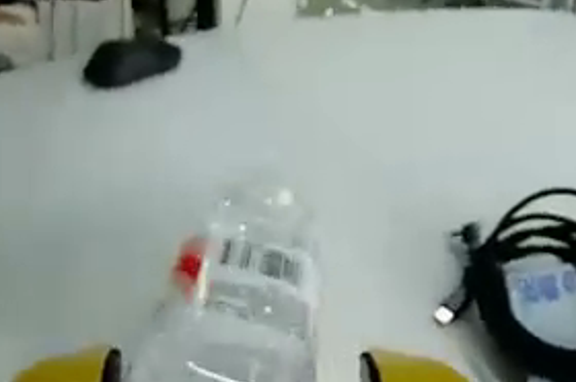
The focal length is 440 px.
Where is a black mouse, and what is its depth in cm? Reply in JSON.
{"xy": [122, 60], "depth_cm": 39.0}
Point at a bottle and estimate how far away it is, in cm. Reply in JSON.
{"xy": [223, 372], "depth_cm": 10.1}
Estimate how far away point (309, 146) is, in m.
0.304
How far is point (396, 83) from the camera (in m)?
0.394
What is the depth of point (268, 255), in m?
0.135
